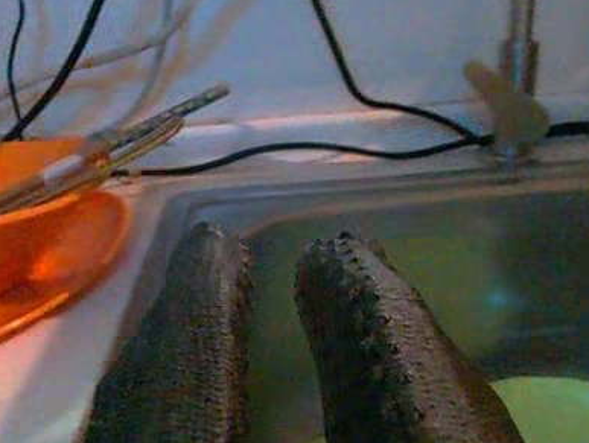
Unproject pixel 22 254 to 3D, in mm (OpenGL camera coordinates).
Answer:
(-134, -17, -291)

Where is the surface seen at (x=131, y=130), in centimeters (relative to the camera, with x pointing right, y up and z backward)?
(-9.0, 5.1, -33.0)

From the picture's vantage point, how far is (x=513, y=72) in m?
0.445

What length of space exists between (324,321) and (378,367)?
17 millimetres

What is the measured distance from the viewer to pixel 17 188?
325 millimetres

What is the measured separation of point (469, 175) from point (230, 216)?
0.176 meters

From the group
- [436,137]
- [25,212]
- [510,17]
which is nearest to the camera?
[25,212]

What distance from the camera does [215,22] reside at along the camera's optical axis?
453 mm

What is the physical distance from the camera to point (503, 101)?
1.374 feet

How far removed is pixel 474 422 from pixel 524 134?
0.401m

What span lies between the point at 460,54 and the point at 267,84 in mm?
150

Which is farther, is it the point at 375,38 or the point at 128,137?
the point at 375,38

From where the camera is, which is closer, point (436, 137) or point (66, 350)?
point (66, 350)

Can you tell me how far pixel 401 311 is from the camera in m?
0.077

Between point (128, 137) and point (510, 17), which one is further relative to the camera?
point (510, 17)

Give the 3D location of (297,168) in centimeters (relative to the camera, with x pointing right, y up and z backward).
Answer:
(0.2, 4.2, -48.6)

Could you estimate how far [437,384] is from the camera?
2.63 inches

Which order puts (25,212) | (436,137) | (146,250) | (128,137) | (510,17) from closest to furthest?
(25,212) → (128,137) → (146,250) → (510,17) → (436,137)

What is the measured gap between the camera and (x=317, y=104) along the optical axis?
0.495 meters

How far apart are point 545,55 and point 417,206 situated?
17.7 centimetres

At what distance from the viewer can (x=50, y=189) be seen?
320 mm

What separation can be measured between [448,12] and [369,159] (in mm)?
124

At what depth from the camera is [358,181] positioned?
44.8 centimetres
